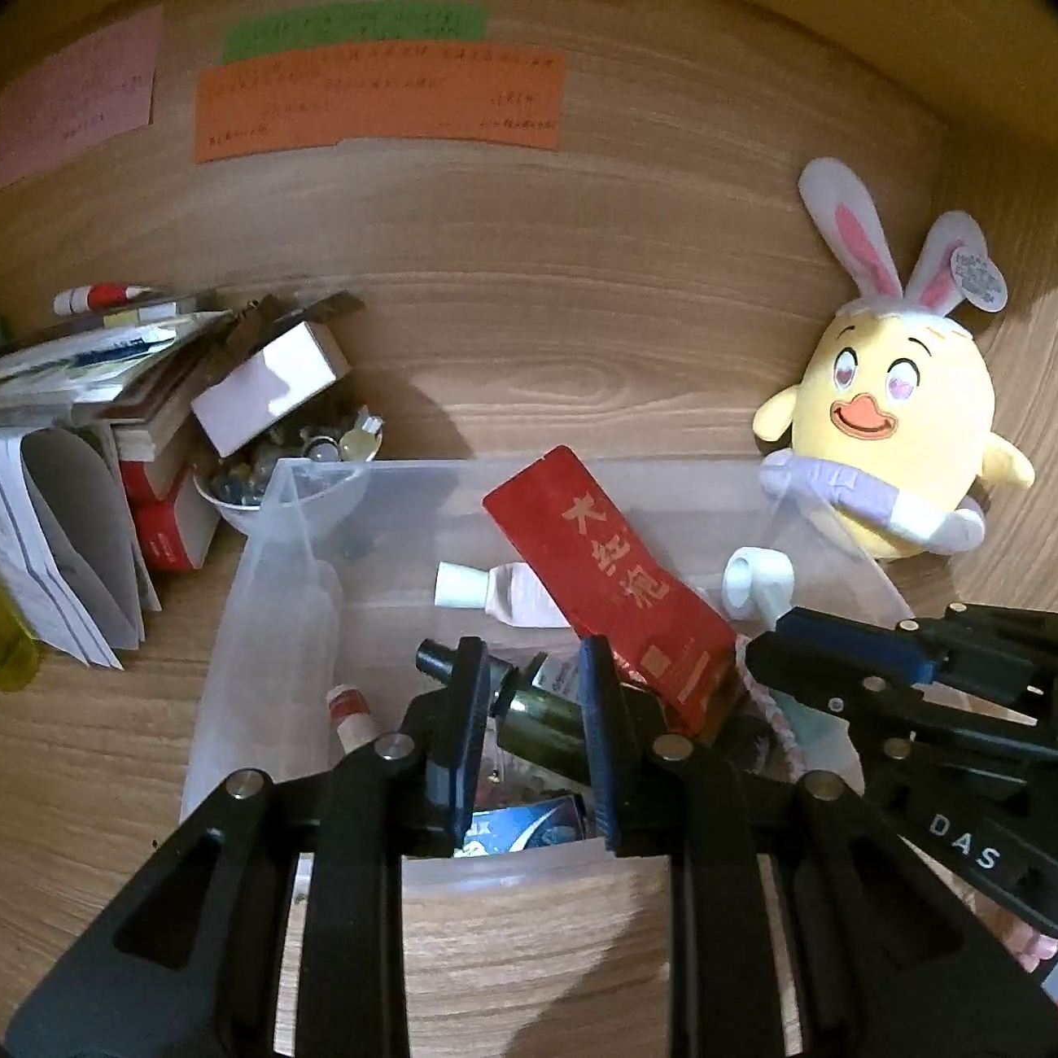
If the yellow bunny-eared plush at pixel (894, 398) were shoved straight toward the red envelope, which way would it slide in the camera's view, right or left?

left

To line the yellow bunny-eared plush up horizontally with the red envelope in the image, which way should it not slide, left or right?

right

